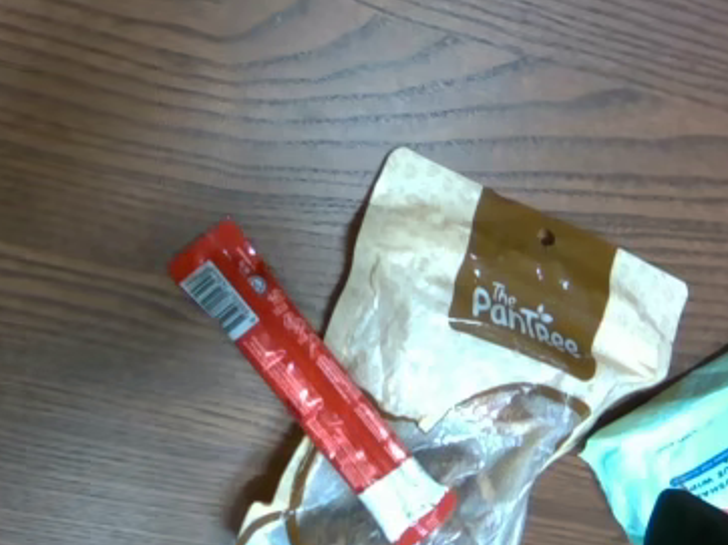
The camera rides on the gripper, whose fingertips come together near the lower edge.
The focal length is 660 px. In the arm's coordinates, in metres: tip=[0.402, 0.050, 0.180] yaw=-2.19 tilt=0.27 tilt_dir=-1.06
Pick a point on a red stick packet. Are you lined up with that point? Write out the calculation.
Red stick packet: pixel (218, 270)
Spot straight below the gripper: (235, 288)
Gap right in the image ~ -0.007 m
Gap up in the image ~ 0.007 m
Image right, in the arm's axes = (cos(yaw), sin(yaw)) = (cos(-2.19), sin(-2.19)) = (-0.580, -0.814)
Image up, in the arm's axes = (-sin(yaw), cos(yaw)) = (0.814, -0.580)
Move = gap right * image right + gap up * image up = -0.007 * (-0.580, -0.814) + 0.007 * (0.814, -0.580) = (0.010, 0.002) m
New position = tip + move = (0.402, 0.050) + (0.010, 0.002) = (0.412, 0.052) m
Distance to move = sqrt(0.010**2 + 0.002**2) = 0.010 m
Lined up (within 0.02 m)? 0.010 < 0.02, so yes
